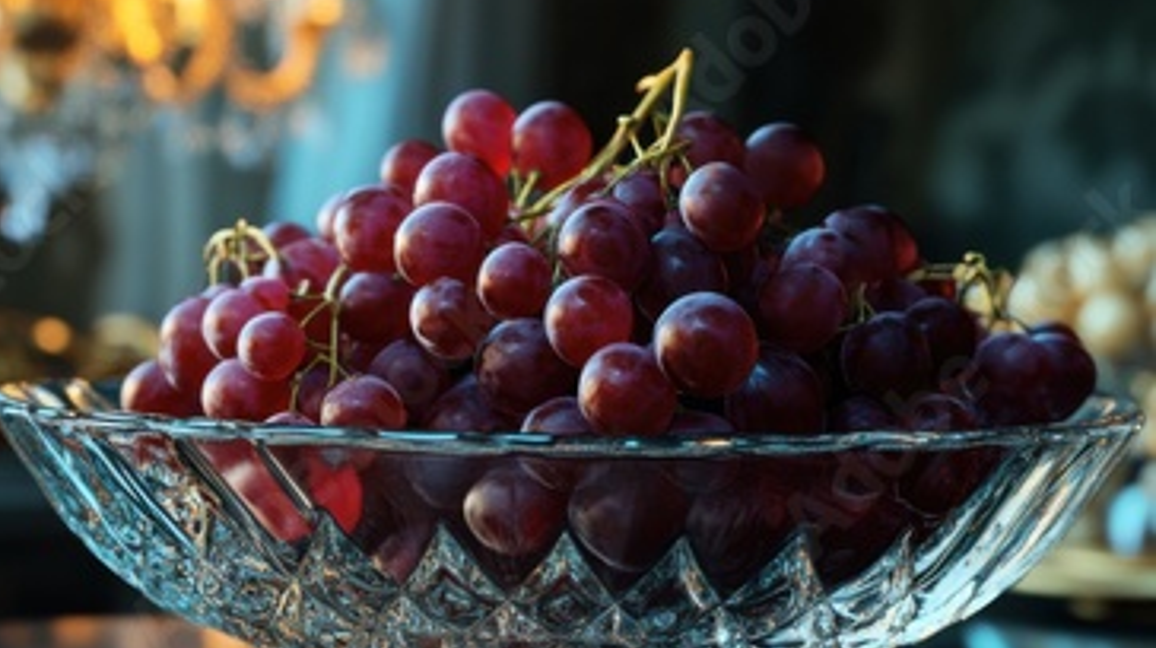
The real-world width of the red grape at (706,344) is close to 0.8 inches.
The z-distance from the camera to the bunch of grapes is 30.7 inches.
